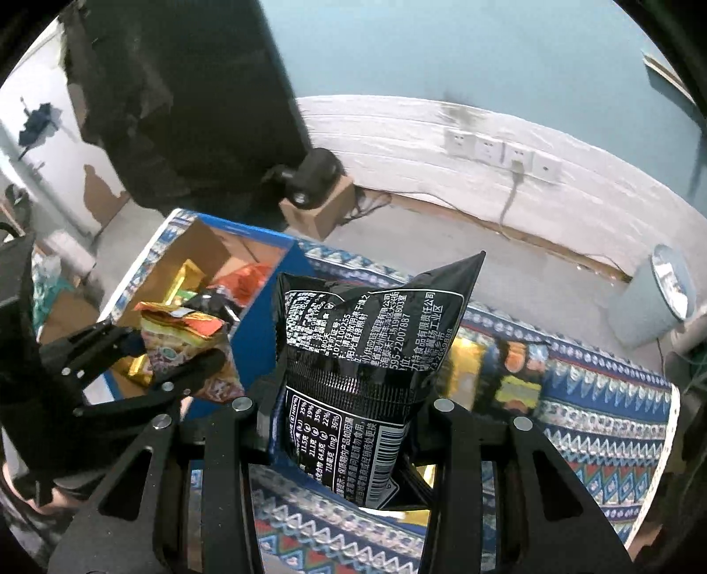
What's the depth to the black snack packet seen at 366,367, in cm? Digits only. 7.7
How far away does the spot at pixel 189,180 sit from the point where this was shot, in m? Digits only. 0.606
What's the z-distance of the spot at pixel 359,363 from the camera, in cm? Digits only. 7.8
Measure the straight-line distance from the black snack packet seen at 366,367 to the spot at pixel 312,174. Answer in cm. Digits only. 86.2
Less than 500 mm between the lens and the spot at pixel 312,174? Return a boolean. false
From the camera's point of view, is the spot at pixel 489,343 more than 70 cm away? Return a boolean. false
